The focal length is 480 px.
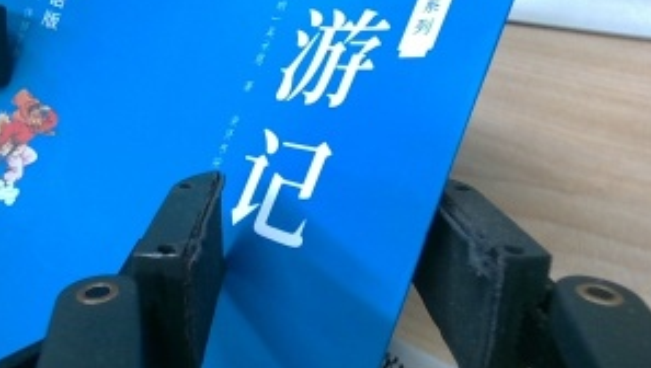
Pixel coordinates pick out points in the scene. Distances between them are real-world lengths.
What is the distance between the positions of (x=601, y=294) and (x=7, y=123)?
0.588 feet

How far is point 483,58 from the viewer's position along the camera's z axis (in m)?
0.081

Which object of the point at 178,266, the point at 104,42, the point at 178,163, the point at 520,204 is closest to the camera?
the point at 178,266

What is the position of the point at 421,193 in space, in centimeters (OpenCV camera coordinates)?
(1.6, 0.2, 8.0)

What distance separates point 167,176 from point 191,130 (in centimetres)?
1.2

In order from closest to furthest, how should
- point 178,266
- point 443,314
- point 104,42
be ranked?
point 178,266 → point 443,314 → point 104,42

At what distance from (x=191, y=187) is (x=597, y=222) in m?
0.138

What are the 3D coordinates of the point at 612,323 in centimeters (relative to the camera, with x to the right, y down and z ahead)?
(3.4, 1.7, 6.1)

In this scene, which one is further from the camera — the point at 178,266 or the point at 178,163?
the point at 178,163

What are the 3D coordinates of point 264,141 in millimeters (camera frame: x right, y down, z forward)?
(-13, -9, 97)

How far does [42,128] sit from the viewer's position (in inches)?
6.04

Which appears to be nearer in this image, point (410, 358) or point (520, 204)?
point (410, 358)

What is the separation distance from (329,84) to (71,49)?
11.0cm

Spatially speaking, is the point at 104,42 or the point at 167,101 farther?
the point at 104,42

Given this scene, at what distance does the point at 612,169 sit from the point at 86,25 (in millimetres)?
188

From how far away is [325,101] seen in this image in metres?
0.093

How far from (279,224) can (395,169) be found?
2.5 centimetres

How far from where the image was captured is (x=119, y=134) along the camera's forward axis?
0.411 ft

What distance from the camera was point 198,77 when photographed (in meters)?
0.113

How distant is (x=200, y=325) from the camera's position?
7.4 cm

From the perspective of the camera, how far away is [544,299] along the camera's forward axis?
0.233ft

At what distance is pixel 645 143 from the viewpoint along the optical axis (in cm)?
17.6

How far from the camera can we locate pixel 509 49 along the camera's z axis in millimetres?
223
